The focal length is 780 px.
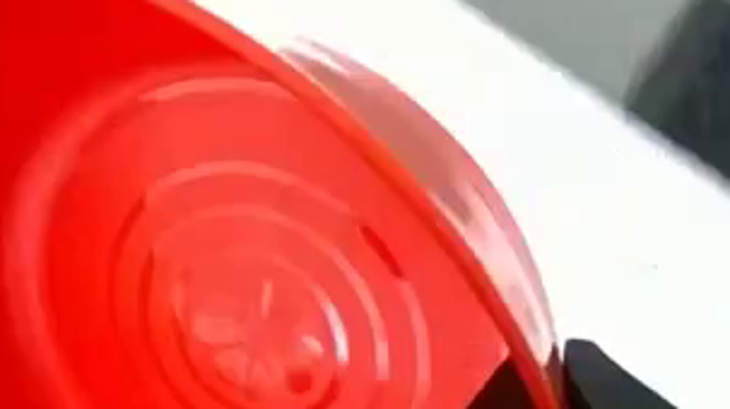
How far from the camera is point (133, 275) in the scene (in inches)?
5.47

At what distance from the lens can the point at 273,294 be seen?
13.3 cm

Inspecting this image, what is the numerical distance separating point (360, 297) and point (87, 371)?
5.3cm

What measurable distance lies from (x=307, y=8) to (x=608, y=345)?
126 millimetres

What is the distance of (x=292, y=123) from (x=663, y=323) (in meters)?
0.107

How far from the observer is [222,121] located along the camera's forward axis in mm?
130

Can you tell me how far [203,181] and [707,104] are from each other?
552 millimetres

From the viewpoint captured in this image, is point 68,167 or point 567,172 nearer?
point 68,167

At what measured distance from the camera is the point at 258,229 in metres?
0.132

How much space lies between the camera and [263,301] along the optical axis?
0.133 metres

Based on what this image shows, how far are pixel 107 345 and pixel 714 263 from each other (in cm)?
13.6

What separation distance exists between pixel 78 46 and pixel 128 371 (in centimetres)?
5.7

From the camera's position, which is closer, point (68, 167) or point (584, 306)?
point (68, 167)

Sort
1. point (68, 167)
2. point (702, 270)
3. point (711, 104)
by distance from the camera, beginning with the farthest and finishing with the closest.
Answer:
point (711, 104) → point (702, 270) → point (68, 167)

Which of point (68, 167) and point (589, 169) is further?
point (589, 169)

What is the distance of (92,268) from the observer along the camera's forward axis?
0.141m

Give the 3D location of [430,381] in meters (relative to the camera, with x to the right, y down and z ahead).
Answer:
(0.011, 0.029, 0.126)

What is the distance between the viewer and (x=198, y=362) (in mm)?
139

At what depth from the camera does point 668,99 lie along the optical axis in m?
0.602

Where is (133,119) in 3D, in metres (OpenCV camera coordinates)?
(-0.037, -0.014, 0.133)

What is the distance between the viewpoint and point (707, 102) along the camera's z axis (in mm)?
592

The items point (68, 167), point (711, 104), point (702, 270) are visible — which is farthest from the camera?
point (711, 104)

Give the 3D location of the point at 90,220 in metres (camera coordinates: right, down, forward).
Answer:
(-0.046, 0.003, 0.139)
